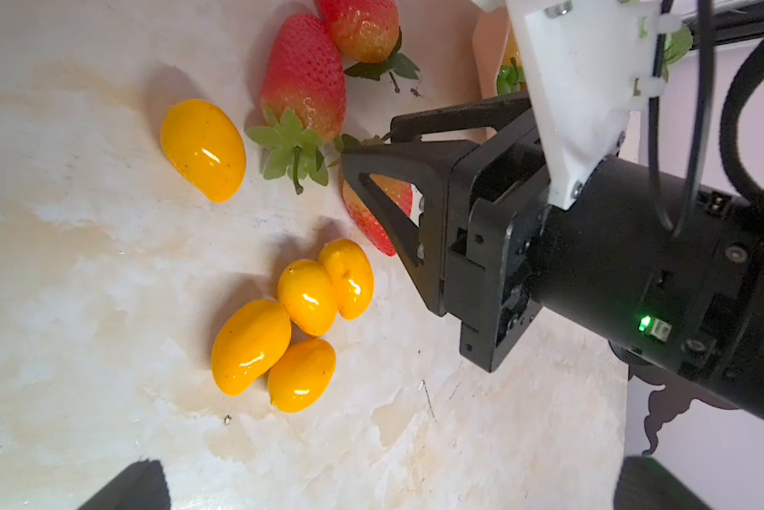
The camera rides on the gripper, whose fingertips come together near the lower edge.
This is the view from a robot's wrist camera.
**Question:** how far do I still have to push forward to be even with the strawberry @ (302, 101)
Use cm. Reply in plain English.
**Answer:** 14.1 cm forward.

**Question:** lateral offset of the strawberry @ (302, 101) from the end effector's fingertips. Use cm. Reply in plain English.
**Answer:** Something like 3.5 cm to the left.

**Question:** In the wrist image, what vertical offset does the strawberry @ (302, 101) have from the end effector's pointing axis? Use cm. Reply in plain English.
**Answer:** Approximately 3.8 cm up.

